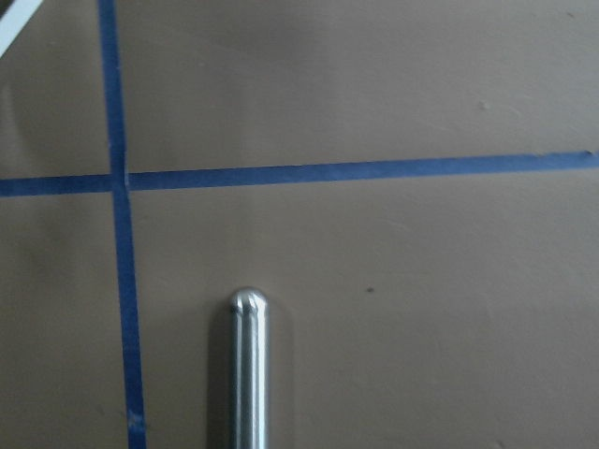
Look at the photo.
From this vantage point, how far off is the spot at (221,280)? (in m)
Around 0.243 m.
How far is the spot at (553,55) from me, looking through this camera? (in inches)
Around 9.6 in.
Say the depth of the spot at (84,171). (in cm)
Around 24.1 cm.
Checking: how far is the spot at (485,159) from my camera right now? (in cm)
Around 24.6 cm.
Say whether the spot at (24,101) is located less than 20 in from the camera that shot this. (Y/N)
Y.
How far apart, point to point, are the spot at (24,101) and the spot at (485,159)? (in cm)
Around 25.8 cm.
